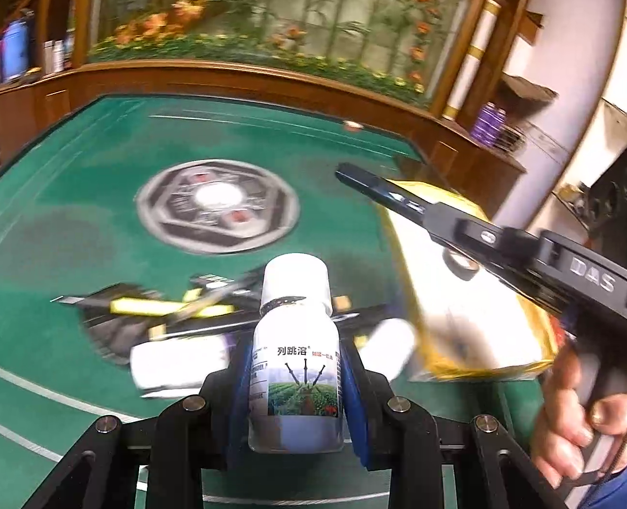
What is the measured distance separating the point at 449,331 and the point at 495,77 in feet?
5.039

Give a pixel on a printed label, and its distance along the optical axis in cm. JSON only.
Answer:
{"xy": [296, 359], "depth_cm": 9.4}

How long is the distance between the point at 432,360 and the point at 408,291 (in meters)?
0.074

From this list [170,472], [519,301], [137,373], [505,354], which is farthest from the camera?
[519,301]

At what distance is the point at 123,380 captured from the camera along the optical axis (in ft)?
0.540

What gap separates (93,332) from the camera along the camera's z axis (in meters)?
0.162

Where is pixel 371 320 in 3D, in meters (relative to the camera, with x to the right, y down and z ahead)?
(0.047, 0.053, 0.234)

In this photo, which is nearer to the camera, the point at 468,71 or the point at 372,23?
the point at 372,23

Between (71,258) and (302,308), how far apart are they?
25.5cm

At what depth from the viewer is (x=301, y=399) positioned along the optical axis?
87mm

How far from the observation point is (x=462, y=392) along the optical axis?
23.4 centimetres

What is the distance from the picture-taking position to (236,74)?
108.6cm

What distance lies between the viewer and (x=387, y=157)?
58.6cm

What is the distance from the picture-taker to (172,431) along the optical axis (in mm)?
61

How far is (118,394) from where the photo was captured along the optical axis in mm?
156

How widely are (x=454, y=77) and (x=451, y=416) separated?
1513 millimetres

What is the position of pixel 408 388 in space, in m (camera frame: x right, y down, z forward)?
(0.082, 0.112, 0.226)

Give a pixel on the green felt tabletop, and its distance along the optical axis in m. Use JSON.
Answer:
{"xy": [70, 206], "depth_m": 0.264}

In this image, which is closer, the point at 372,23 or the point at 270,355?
the point at 270,355
